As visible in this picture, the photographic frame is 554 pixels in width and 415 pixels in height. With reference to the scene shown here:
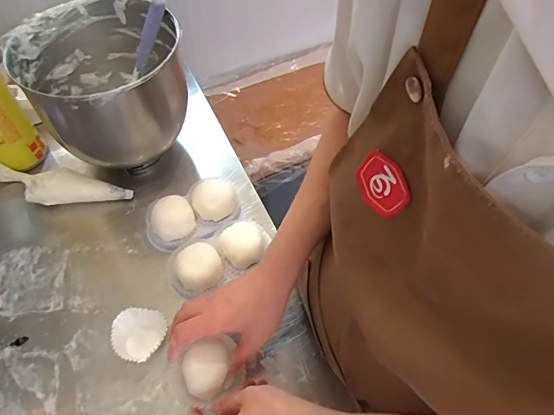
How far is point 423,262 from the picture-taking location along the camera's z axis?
238mm

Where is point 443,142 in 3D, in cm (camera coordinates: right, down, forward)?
(7.6, -3.0, 18.7)

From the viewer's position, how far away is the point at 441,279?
0.744 feet

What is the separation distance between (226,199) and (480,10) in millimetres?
433

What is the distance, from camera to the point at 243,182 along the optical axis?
0.649 m

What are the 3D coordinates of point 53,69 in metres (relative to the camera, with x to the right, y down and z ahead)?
(-0.356, -0.220, 0.594)

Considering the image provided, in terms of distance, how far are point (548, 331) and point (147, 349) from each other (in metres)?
0.412

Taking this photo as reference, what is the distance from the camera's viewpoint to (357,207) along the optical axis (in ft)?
0.937

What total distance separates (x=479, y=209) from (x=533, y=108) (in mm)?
51

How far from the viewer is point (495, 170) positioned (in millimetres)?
190

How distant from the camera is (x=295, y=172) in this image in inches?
42.11

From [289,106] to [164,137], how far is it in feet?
2.065

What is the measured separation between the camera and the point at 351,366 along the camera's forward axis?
35.9cm

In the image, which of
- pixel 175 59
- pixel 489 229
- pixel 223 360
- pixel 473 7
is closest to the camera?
pixel 489 229

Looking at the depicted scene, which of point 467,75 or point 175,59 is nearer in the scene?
point 467,75

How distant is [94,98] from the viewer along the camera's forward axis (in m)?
0.450

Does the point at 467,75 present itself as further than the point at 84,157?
No

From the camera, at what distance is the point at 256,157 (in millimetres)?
1047

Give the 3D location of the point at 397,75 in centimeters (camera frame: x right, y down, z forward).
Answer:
(6.9, -7.7, 23.3)

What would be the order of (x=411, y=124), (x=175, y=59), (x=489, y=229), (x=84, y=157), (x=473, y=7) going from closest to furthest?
(x=489, y=229) < (x=473, y=7) < (x=411, y=124) < (x=175, y=59) < (x=84, y=157)

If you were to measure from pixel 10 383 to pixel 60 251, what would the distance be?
185 millimetres

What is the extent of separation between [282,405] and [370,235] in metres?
0.195

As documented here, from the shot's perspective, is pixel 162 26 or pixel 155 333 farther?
pixel 162 26
